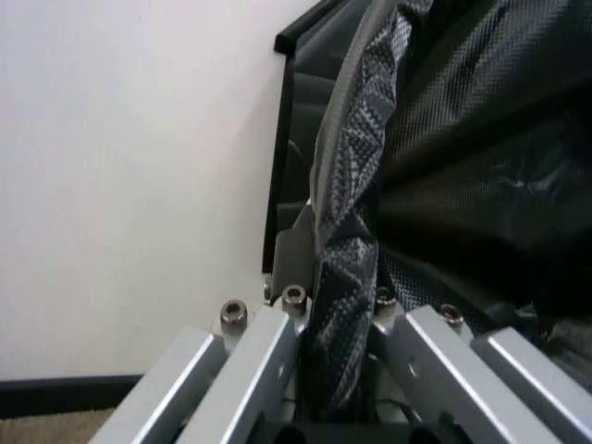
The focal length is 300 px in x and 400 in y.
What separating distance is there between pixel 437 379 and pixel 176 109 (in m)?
0.384

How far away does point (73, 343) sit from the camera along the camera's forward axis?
17.50 inches

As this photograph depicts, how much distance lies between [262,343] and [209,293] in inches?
16.61

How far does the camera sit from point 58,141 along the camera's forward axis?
35.9cm

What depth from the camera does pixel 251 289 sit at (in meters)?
0.488

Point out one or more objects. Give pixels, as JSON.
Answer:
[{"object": "garbage bag", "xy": [347, 213]}]

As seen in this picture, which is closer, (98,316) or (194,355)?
(194,355)

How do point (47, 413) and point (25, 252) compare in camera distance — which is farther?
point (47, 413)

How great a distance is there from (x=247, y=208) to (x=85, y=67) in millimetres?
232

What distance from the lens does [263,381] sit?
0.069 m

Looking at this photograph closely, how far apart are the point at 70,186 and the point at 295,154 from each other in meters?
0.287

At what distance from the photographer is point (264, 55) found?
1.262 feet

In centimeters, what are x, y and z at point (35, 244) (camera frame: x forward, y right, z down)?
(38.8, -33.8, 2.1)

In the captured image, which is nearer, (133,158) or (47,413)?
(133,158)

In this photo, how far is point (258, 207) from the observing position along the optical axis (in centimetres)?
44.8

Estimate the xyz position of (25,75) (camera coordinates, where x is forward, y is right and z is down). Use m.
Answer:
(0.331, -0.299, -0.124)

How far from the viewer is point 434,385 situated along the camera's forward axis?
7.2cm

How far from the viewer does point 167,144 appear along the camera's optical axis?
390 millimetres
